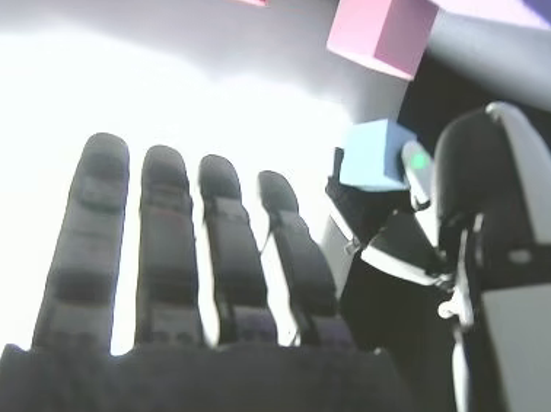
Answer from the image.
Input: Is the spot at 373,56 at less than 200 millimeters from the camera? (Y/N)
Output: N
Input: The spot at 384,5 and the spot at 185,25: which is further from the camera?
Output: the spot at 185,25
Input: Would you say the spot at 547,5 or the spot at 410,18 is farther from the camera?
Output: the spot at 410,18
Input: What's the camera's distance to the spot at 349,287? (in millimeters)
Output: 882 millimeters
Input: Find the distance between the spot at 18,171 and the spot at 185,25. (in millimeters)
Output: 213 millimeters
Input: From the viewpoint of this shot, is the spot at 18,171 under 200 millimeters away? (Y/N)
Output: N
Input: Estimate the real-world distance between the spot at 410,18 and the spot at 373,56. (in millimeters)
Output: 54 millimeters
